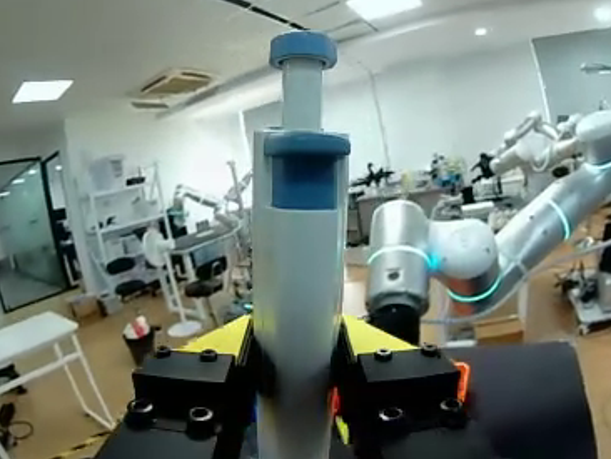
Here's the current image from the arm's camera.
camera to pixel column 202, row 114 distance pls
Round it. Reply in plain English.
The scene depth at pixel column 202, row 114 is 5.8 m.
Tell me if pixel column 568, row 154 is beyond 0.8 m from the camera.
yes
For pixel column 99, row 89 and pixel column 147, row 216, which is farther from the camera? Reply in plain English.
From the camera's viewpoint, the farther of pixel column 99, row 89 and pixel column 147, row 216 is pixel column 147, row 216.
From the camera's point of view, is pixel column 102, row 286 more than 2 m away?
yes
